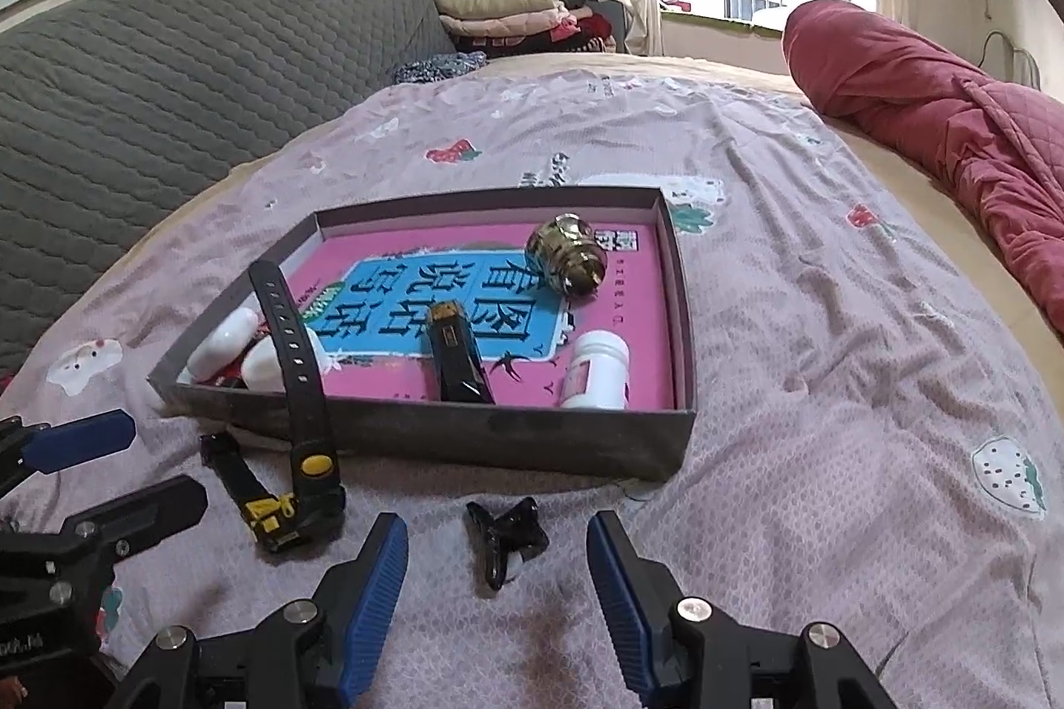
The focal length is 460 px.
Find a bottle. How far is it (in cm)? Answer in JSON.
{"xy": [597, 370], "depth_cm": 17.2}
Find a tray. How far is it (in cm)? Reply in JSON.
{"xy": [505, 435], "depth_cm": 17.3}
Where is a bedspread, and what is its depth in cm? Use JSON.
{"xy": [838, 480], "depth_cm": 15.1}
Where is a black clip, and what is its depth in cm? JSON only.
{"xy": [505, 540], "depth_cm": 16.1}
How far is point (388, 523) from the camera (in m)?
0.113
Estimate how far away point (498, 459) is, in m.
0.187
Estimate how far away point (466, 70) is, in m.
1.202
